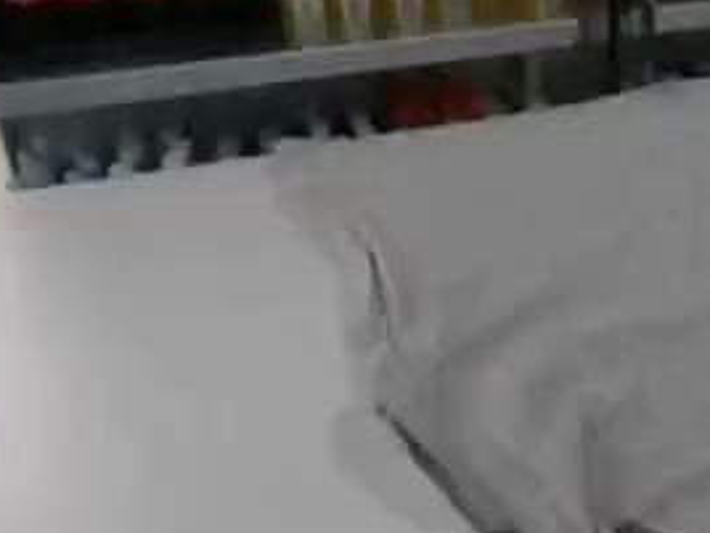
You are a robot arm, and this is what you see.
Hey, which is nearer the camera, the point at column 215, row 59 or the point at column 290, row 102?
the point at column 215, row 59
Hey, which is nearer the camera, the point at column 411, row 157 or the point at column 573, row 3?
the point at column 411, row 157
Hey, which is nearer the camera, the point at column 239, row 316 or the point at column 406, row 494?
the point at column 406, row 494
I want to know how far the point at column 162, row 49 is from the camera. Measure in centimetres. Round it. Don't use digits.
one hundred thirty-one centimetres
